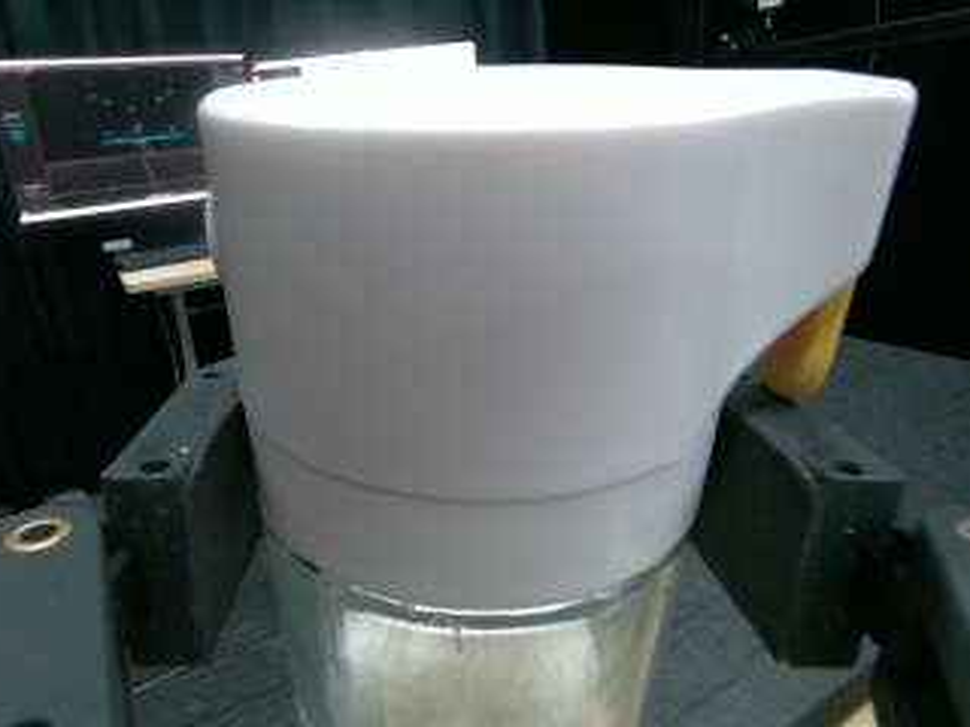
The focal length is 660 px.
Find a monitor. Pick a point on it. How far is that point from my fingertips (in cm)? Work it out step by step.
Where the fingertips would meet: at (460, 402), depth ≈ 11.2 cm
Monitor: at (95, 113), depth ≈ 150.6 cm
Forward = object depth − fingertip depth = 150.6 − 11.2 = 139.4 cm
Right of the fingertips ≈ -70.8 cm
Down from the fingertips ≈ -58.4 cm
Straight-line distance = √(forward² + right² + down²) = √(139.4² + (-70.8)² + (-58.4)²) = 166.9 cm
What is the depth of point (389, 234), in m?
0.045
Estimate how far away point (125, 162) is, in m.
1.560
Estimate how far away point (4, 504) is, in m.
1.841
